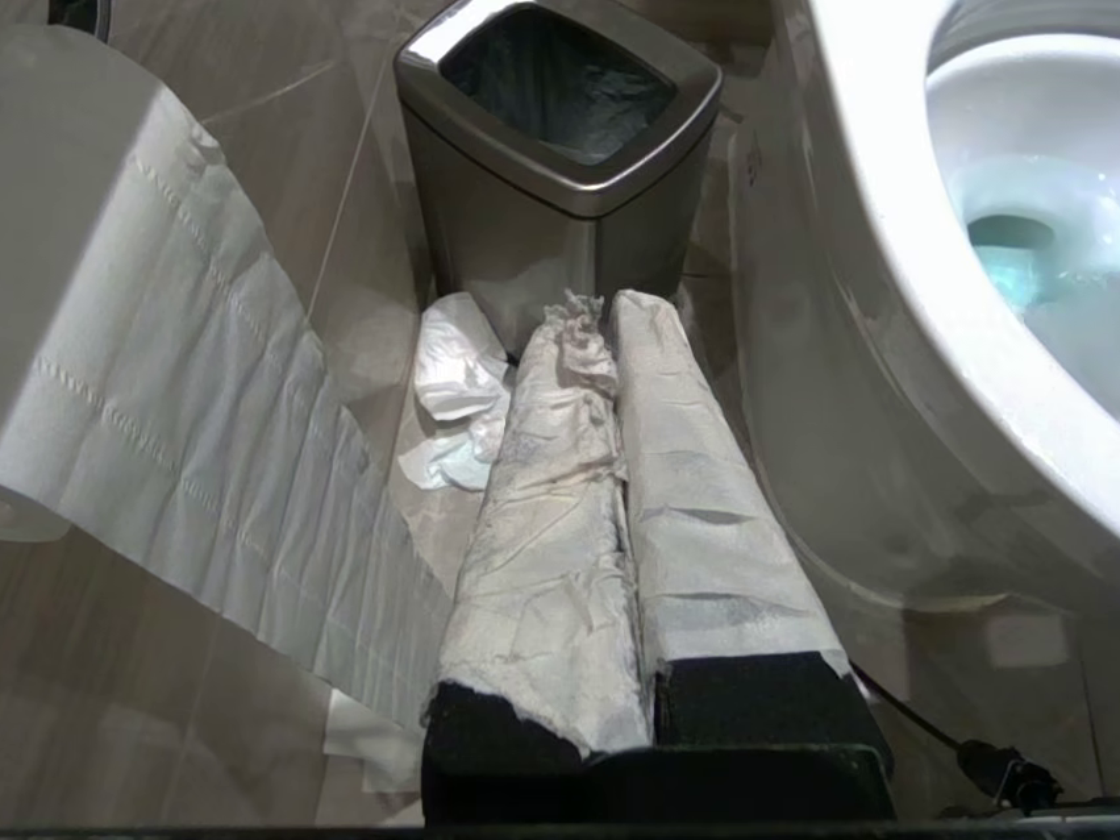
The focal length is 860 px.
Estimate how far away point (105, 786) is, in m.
0.385
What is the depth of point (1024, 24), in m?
0.555
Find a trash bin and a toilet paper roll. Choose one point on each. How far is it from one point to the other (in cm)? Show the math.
Trash bin: pixel (556, 94), depth ≈ 76.0 cm
Toilet paper roll: pixel (48, 344), depth ≈ 17.7 cm
Gap across the image ≈ 27.3 cm
Depth gap = 76.0 − 17.7 = 58.3 cm
Straight-line distance = √(gap across the image² + depth gap²) = √(27.3² + 58.3²) = 64.4 cm
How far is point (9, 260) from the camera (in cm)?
17.9
